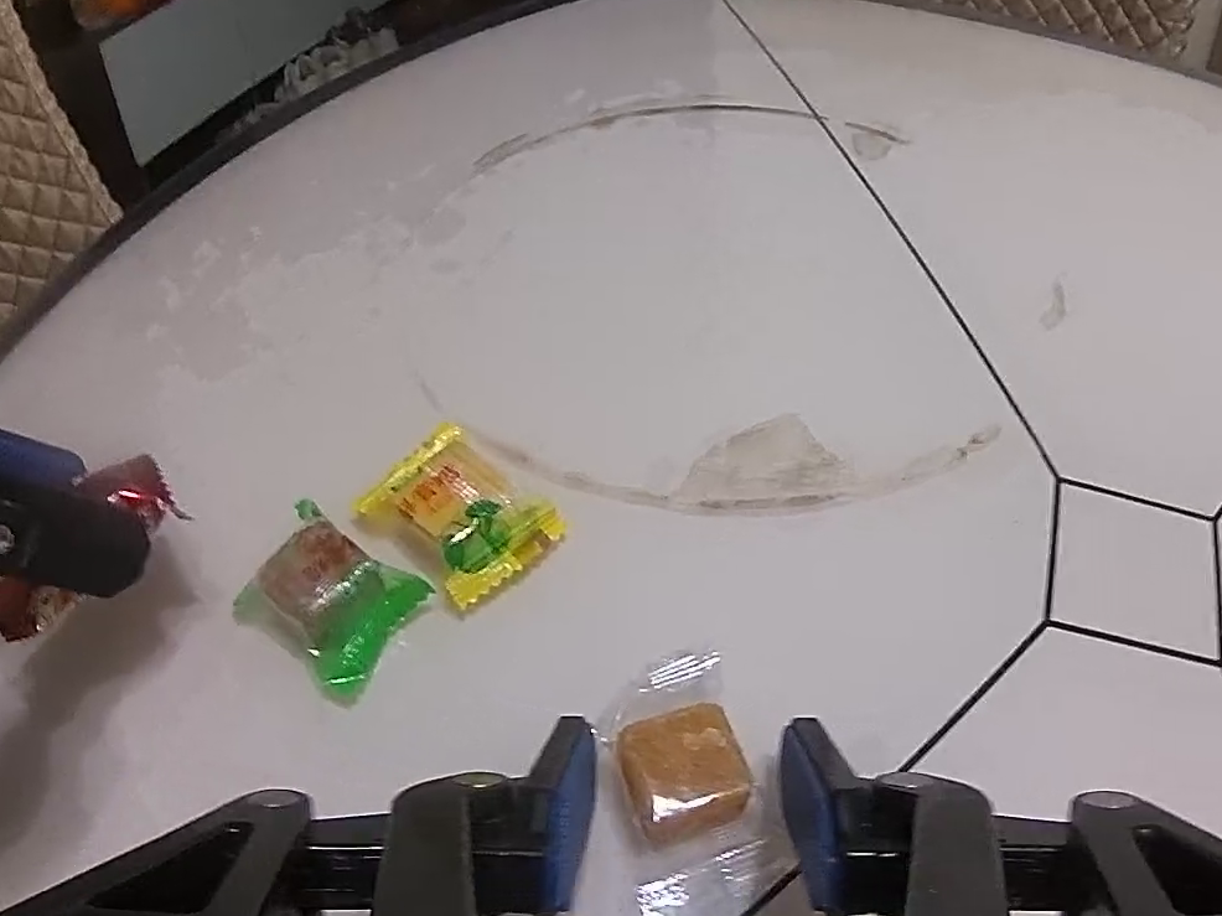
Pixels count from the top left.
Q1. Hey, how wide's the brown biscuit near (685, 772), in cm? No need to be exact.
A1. Somewhere near 2 centimeters.

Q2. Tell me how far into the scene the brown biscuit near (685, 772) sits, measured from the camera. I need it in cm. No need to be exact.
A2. Approximately 16 centimeters.

